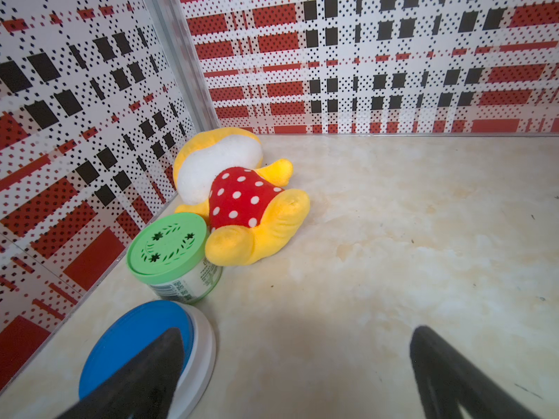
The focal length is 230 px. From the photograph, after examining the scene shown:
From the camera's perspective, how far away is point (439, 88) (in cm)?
36.8

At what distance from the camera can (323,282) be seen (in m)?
0.219

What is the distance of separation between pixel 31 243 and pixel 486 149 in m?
0.572

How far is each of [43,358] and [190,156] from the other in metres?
0.210

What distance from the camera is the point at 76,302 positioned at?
1.005ft

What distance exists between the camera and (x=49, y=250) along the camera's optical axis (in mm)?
277

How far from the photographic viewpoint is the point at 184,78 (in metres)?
0.419

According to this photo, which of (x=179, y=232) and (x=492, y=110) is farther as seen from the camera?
(x=492, y=110)

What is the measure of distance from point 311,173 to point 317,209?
7.5 centimetres

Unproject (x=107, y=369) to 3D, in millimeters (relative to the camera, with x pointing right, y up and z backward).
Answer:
(-115, -101, -169)

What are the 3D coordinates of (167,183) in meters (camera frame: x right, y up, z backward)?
(-0.196, 0.044, -0.431)

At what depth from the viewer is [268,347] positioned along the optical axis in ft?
0.618

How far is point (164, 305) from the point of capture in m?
0.195

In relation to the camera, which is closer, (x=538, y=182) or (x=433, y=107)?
(x=538, y=182)

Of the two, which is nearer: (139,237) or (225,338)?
(225,338)

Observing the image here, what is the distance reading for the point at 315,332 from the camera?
19.0 centimetres
